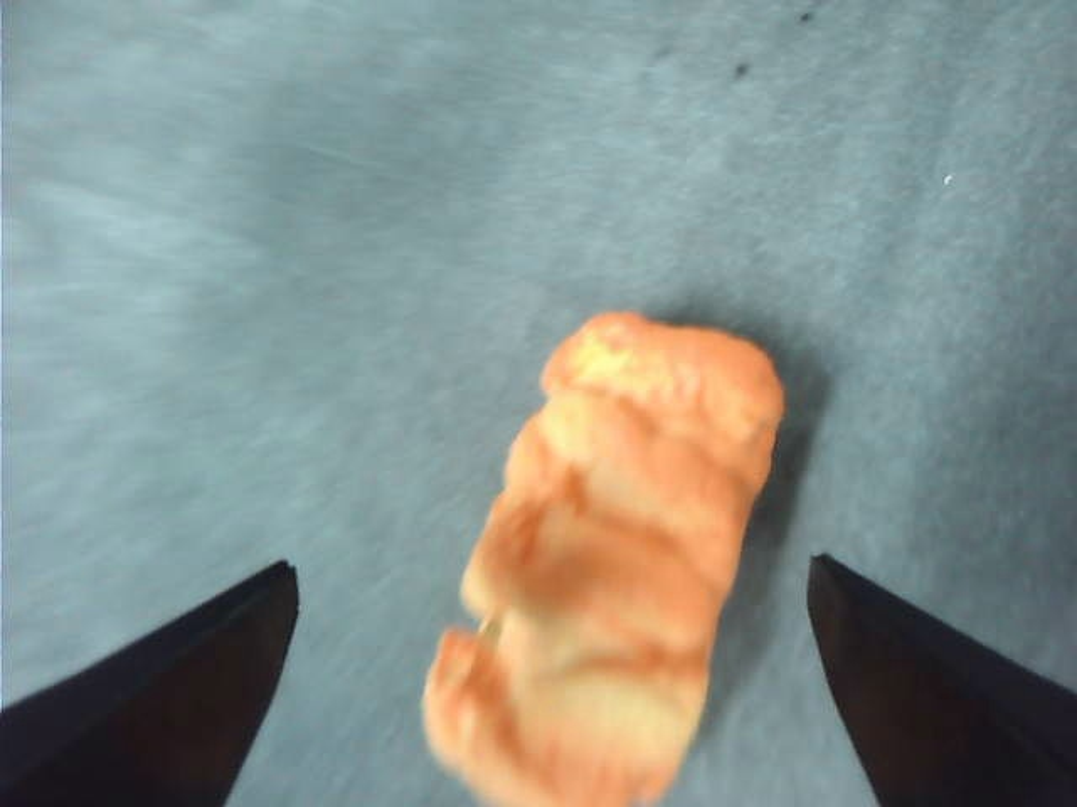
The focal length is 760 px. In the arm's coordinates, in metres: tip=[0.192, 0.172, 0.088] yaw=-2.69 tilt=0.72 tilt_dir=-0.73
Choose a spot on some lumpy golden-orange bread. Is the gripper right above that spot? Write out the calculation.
Lumpy golden-orange bread: at (599, 572)
Spot straight below the gripper: (608, 592)
Gap right in the picture ≈ -0.002 m
Gap up in the picture ≈ 0.004 m
Picture right, in the arm's axes = (cos(yaw), sin(yaw)) = (cos(-2.69), sin(-2.69)) = (-0.900, -0.436)
Picture up, in the arm's axes = (-sin(yaw), cos(yaw)) = (0.436, -0.900)
Move = gap right × picture right + gap up × picture up = -0.002 × (-0.900, -0.436) + 0.004 × (0.436, -0.900) = (0.004, -0.003) m
New position = tip + move = (0.192, 0.172) + (0.004, -0.003) = (0.196, 0.169) m
Length of the move = √(0.004² + (-0.003)²) = 0.005 m
Lined up (within 0.02 m)? 0.005 < 0.02, so yes
